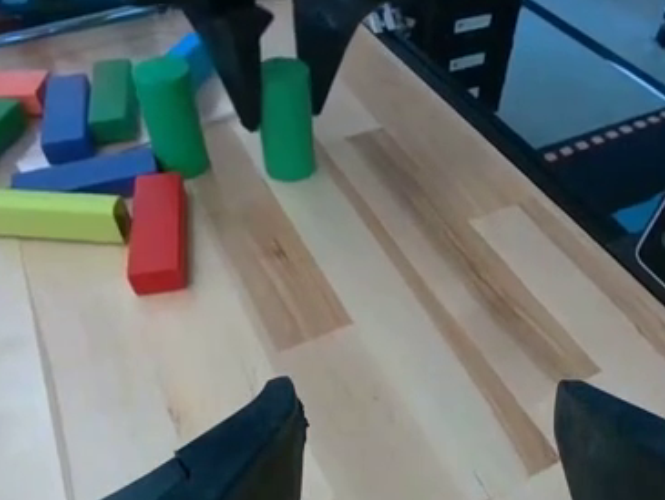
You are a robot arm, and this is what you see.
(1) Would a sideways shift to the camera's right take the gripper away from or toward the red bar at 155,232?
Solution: away from
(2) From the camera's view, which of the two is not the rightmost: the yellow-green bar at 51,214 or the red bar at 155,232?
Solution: the yellow-green bar
